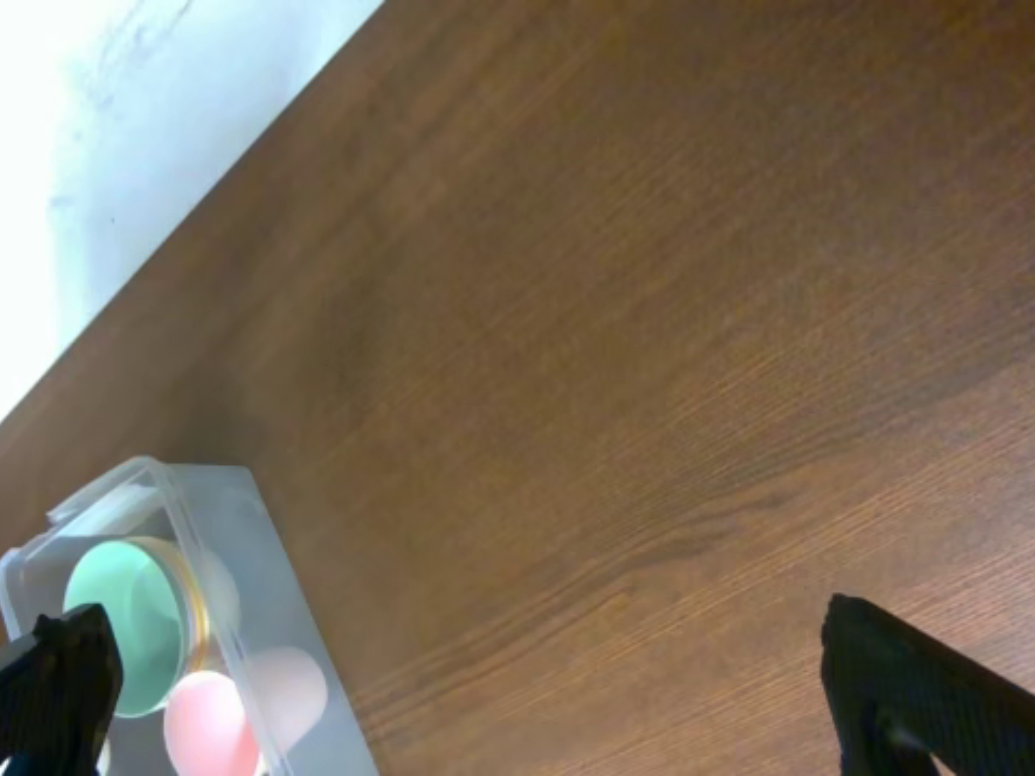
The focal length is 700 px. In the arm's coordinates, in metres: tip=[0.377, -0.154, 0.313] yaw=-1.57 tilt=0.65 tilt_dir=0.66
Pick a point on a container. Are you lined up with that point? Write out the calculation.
Container: pixel (192, 507)
Spot straight below the gripper: (704, 489)
Offset right in the picture ≈ -0.307 m
Offset up in the picture ≈ -0.017 m
Picture right, in the arm's axes = (cos(yaw), sin(yaw)) = (cos(-1.57), sin(-1.57)) = (0.001, -1.000)
Picture up, in the arm's axes = (-sin(yaw), cos(yaw)) = (1.000, 0.001)
Move = offset right × picture right + offset up × picture up = -0.307 × (0.001, -1.000) + (-0.017) × (1.000, 0.001) = (-0.017, 0.307) m
Goal = tip + move = (0.377, -0.154) + (-0.017, 0.307) = (0.360, 0.153) m
Distance to move = √((-0.017)² + 0.307²) = 0.307 m
Lined up (within 0.02 m)? 0.307 ≥ 0.02, so no
